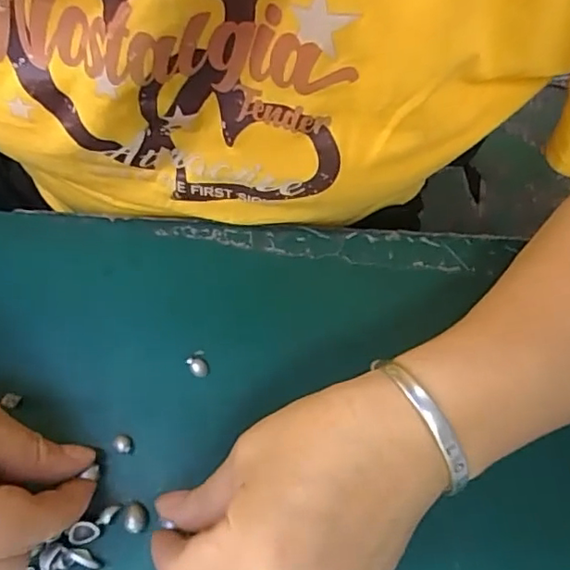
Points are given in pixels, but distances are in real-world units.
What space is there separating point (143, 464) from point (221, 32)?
18.3 centimetres

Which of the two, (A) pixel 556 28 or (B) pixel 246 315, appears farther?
(B) pixel 246 315

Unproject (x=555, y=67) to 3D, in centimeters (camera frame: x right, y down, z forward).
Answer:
(9.8, -7.9, 20.4)

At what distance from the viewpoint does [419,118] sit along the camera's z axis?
0.211 metres

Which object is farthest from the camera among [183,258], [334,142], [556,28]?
[183,258]

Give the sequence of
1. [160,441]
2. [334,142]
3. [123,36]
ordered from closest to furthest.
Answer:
[123,36], [334,142], [160,441]

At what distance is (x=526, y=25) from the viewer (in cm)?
18.0

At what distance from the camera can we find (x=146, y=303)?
0.917 ft

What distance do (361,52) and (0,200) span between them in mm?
345

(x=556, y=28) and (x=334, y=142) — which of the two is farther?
(x=334, y=142)

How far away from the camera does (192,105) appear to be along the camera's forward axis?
23.0cm

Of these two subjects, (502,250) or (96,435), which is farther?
(502,250)

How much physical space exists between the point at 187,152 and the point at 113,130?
32mm

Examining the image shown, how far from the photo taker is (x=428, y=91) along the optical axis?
19.7 cm

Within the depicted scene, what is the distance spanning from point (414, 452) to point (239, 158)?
139mm

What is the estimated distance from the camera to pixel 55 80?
226mm

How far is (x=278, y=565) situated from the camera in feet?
0.559

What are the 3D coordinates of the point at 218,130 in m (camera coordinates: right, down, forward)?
(-0.028, -0.065, 0.238)

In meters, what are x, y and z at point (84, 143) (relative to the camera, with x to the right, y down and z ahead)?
(-0.087, -0.061, 0.243)

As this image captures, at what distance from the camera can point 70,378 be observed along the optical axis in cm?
26.6

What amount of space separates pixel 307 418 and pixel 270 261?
108 millimetres

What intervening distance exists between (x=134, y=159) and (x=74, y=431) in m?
0.127

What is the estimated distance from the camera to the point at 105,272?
0.933ft
